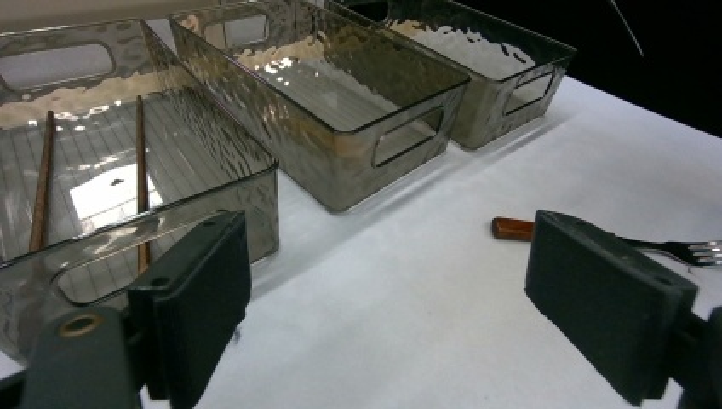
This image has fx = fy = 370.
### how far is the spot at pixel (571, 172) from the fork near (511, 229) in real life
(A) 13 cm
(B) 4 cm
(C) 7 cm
(A) 13 cm

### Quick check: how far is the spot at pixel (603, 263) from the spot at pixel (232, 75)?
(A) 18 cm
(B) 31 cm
(B) 31 cm

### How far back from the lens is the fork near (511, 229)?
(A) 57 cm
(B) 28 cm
(B) 28 cm

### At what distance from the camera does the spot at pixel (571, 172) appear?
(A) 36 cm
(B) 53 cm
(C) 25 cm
(A) 36 cm

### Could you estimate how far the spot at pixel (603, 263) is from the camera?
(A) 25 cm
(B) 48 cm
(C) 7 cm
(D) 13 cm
(C) 7 cm

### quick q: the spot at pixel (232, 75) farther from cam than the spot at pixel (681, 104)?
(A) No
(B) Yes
(A) No

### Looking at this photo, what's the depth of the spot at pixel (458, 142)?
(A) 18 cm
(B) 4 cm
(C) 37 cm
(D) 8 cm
(C) 37 cm

